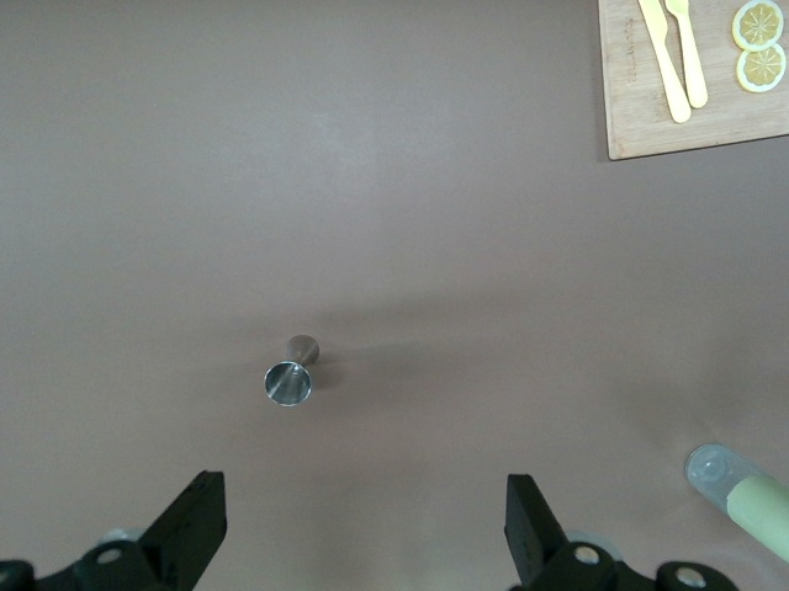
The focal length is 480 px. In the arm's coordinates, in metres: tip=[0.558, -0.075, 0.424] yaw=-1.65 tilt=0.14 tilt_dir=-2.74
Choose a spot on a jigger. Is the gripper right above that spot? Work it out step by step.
Jigger: at (289, 382)
Spot straight below the gripper: (366, 276)
Gap right in the picture ≈ -0.084 m
Gap up in the picture ≈ -0.092 m
Picture right, in the arm's axes = (cos(yaw), sin(yaw)) = (cos(-1.65), sin(-1.65)) = (-0.079, -0.997)
Picture up, in the arm's axes = (-sin(yaw), cos(yaw)) = (0.997, -0.079)
Move = gap right · picture right + gap up · picture up = -0.084 · (-0.079, -0.997) + (-0.092) · (0.997, -0.079) = (-0.085, 0.091) m
New position = tip + move = (0.558, -0.075) + (-0.085, 0.091) = (0.473, 0.016) m
Length of the move = √((-0.085)² + 0.091²) = 0.125 m
Lined up (within 0.02 m)? 0.125 ≥ 0.02, so no
